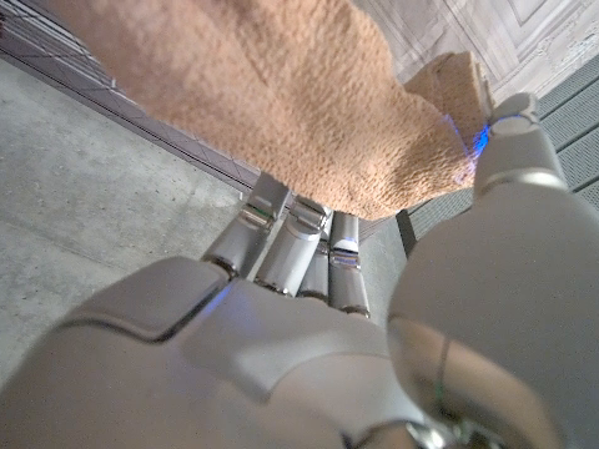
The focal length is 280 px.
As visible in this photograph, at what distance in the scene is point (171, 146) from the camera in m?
0.578

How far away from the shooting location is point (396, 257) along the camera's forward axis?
135.5 centimetres

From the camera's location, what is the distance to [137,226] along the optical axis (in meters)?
0.585

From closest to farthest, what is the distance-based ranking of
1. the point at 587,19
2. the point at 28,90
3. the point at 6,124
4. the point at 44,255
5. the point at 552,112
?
the point at 587,19 → the point at 44,255 → the point at 6,124 → the point at 28,90 → the point at 552,112

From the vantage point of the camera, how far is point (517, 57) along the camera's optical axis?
377 millimetres

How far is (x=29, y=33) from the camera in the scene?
45.7cm

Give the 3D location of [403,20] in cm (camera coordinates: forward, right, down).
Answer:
(36.8, 14.1, -25.3)

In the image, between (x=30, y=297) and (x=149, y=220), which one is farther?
(x=149, y=220)

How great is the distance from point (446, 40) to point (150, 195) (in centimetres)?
61.0

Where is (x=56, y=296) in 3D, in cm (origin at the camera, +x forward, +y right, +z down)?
(45.1, -35.4, 9.9)

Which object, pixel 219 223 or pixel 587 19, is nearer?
pixel 587 19

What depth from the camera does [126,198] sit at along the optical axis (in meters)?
0.601

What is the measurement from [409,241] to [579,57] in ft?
3.647

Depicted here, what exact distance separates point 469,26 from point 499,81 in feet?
0.328

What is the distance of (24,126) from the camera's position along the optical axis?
55.2cm

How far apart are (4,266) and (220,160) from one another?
0.345 metres

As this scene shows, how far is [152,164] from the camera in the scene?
2.252 feet
